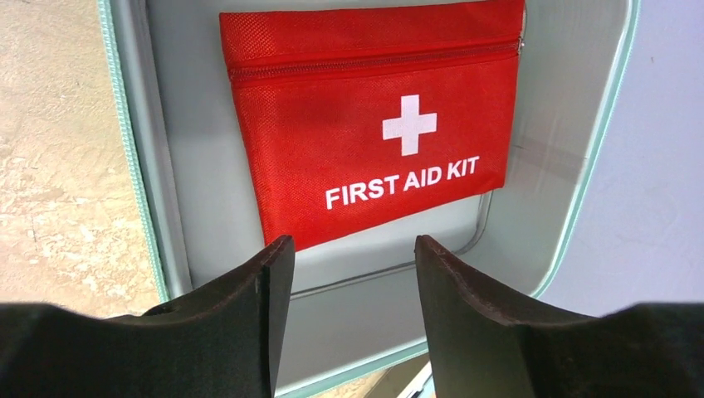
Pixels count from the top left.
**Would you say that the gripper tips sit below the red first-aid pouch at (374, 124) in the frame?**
Yes.

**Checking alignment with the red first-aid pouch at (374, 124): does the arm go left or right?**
Right, I think.

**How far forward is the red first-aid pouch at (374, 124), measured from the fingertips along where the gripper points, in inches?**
About 3.3 in.

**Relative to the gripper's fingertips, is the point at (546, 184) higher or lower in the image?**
In the image, the point at (546, 184) appears higher than the gripper's fingertips.

